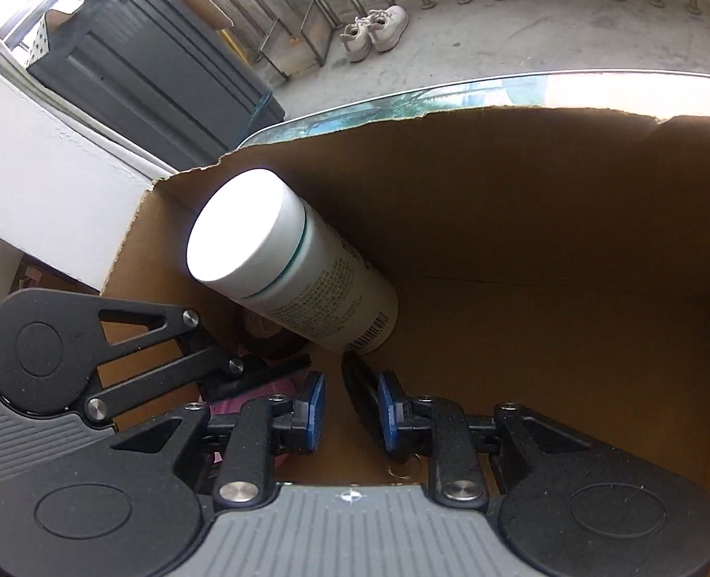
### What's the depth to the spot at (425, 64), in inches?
39.3 inches

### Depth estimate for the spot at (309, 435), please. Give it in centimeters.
8.3 centimeters

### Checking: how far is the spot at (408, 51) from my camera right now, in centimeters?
106.3 centimeters

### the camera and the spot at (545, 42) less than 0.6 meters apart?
no

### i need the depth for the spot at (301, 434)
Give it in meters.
0.083 meters

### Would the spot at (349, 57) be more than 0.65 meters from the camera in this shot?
yes

